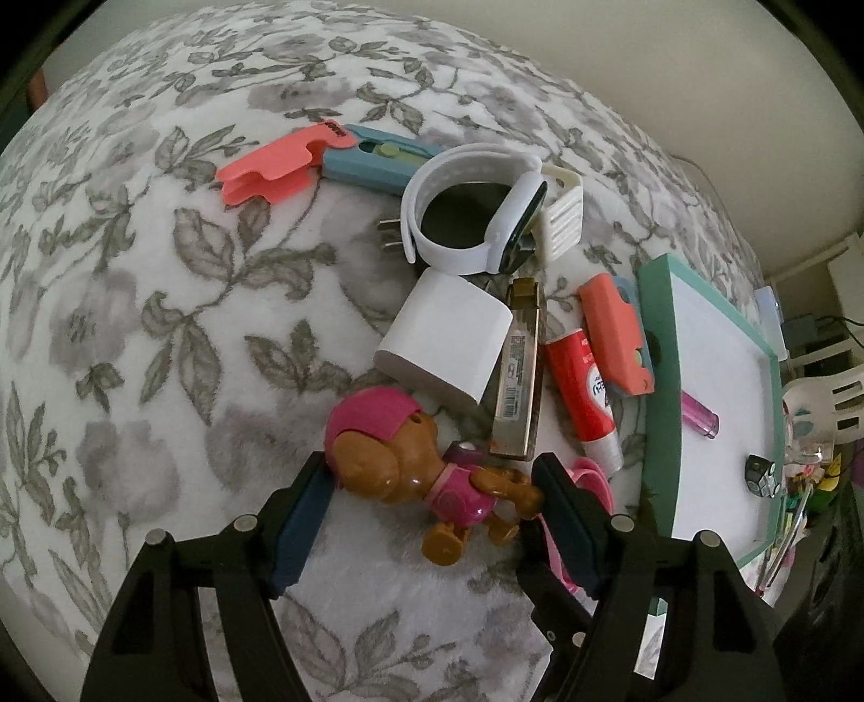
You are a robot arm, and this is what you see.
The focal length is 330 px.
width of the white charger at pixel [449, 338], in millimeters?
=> 41 mm
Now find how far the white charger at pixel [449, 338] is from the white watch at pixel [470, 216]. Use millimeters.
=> 59 mm
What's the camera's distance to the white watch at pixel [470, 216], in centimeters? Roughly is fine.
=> 13 cm
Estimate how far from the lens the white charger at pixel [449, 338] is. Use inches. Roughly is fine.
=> 5 in
